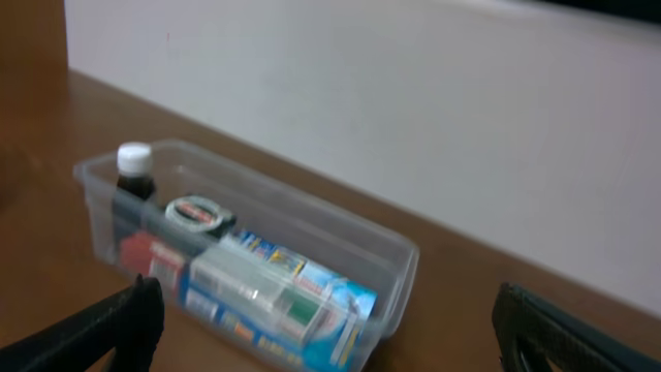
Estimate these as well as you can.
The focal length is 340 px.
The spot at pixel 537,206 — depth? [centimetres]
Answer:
53.7 centimetres.
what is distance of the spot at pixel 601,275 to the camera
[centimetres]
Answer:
53.1 centimetres.
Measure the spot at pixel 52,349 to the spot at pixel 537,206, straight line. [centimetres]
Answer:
61.5 centimetres.
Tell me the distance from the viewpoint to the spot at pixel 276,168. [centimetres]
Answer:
65.4 centimetres.
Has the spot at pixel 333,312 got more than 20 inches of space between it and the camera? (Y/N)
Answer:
N.
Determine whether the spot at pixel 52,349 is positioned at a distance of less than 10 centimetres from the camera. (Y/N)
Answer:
Y.
